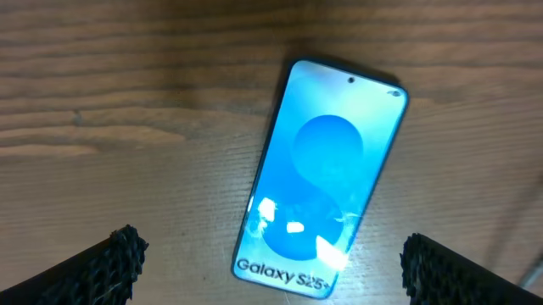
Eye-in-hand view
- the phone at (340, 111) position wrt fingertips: Right 41 mm, up 22 mm, forward 88 mm.
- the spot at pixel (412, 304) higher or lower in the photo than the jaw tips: Lower.
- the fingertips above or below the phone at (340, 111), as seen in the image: Below.
